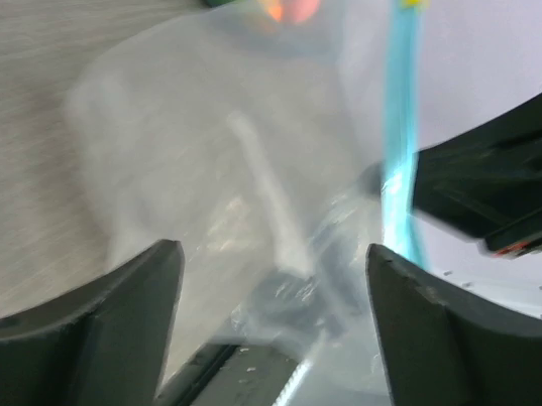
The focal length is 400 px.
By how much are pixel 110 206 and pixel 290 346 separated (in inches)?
12.46

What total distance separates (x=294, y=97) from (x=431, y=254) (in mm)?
541

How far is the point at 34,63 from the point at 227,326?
1.046ft

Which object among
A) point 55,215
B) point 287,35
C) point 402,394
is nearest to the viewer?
point 402,394

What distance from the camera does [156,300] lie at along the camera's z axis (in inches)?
4.83

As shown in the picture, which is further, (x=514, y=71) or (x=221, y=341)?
(x=514, y=71)

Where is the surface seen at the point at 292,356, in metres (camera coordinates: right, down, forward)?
(0.029, 0.212, 0.547)

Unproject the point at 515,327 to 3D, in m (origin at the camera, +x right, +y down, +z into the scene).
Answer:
(0.041, 0.021, 0.065)

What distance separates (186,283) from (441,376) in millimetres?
356

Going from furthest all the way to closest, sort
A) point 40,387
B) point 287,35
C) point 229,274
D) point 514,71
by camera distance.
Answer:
point 514,71, point 287,35, point 229,274, point 40,387

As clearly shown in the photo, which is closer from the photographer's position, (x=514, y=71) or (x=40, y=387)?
(x=40, y=387)

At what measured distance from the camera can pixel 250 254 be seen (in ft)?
1.45

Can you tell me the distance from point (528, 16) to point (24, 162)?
26.37 inches

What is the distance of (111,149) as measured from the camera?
35.5 cm

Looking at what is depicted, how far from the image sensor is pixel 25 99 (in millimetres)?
303

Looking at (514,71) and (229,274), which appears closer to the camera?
(229,274)

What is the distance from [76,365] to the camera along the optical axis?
74mm

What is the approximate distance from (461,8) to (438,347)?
26.60 inches

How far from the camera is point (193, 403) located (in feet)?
1.35

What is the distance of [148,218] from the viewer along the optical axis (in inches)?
14.92

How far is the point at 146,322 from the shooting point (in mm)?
113

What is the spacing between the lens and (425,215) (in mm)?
224

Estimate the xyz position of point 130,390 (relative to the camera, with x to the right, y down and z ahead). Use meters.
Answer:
(-0.035, 0.047, 0.100)
